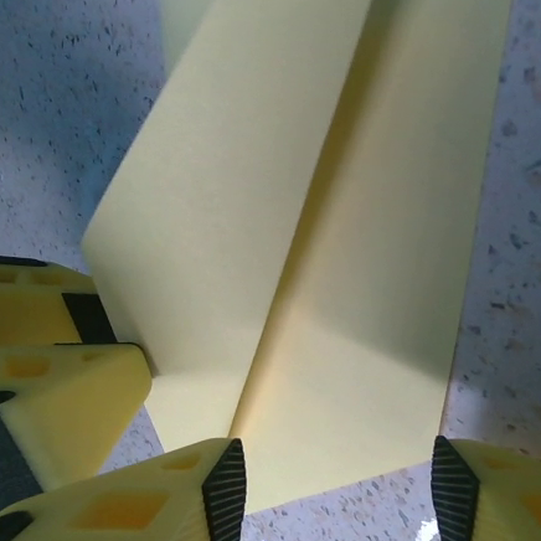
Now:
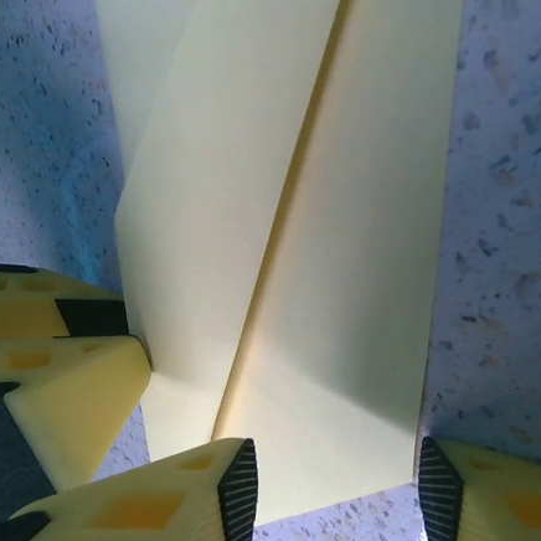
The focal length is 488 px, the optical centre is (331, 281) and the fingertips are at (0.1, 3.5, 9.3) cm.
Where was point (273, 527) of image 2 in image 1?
[293, 507]
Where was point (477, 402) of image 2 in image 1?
[501, 383]
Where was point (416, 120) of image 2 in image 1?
[458, 126]
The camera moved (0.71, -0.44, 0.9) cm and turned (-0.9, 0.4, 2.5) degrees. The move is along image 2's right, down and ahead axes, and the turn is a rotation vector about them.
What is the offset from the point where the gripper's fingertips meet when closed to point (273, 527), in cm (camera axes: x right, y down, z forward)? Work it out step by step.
In image 1: (293, 507)
Lens distortion: small
Corrected for the turn = (293, 507) rotated by (0.9, -0.4, -2.5) degrees = (300, 499)
Parallax in y = 499 - 527 = -28 px
Pixels from centre = 499 - 281 = 218 px
Depth = (focal length * move down - pixels from centre * move ahead) / parallax = (488 * (-0.44) - 218 * 0.9) / (-28) = (-214.72 - 196.2) / (-28) = -410.92 / (-28) = 14.7 cm
Right of the camera = (x - centre x) * depth / focal length = (273 - 331) * 14.7 / 488 = -1.7 cm
Down from the camera = (y - centre y) * depth / focal length = (527 - 281) * 14.7 / 488 = 7.4 cm
From the fingertips = (right, down, depth) - fingertips = (-1.7, 7.4, 14.7) - (0.1, 3.5, 9.3) = (-1.8, 3.9, 5.4) cm
Between the fingers? no
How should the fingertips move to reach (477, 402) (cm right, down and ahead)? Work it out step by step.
In image 1: (501, 383)
Lens distortion: small
Corrected for the turn = (501, 383) rotated by (0.9, -0.4, -2.5) degrees = (501, 367)
Parallax in y = 367 - 402 = -35 px
Pixels from centre = 367 - 281 = 86 px
Depth = (focal length * move down - pixels from centre * move ahead) / parallax = (488 * (-0.44) - 86 * 0.9) / (-35) = (-214.72 - 77.4) / (-35) = -292.12 / (-35) = 8.3 cm
Right of the camera = (x - centre x) * depth / focal length = (477 - 331) * 8.3 / 488 = 2.5 cm
Down from the camera = (y - centre y) * depth / focal length = (402 - 281) * 8.3 / 488 = 2.1 cm
From the fingertips = (right, down, depth) - fingertips = (2.5, 2.1, 8.3) - (0.1, 3.5, 9.3) = (2.4, -1.4, -1.0) cm
Between the fingers? maybe
